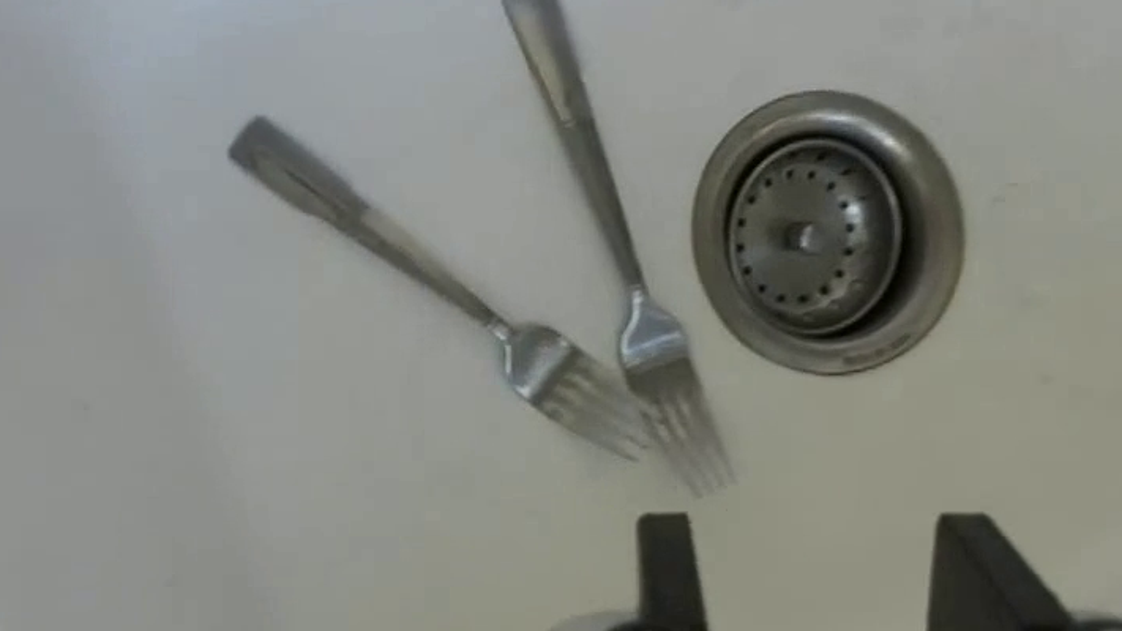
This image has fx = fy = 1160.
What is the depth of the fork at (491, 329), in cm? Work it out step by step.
Real span ≈ 18.7 cm
Edges: (235, 141), (643, 441)
Apparent span = sqrt((643 - 235)^2 + (441 - 141)^2) = 506 px
Depth = focal length * real span / apparent span = 1160 * 18.7 / 506 = 42.9 cm
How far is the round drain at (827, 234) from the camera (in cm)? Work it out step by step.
Real span ≈ 11.4 cm
Edges: (827, 92), (827, 373)
Apparent span = 373 - 92 = 281 px
Depth = focal length * real span / apparent span = 1160 * 11.4 / 281 = 47.1 cm
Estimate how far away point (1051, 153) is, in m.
0.477
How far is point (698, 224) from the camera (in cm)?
46.0
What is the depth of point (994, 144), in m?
0.474
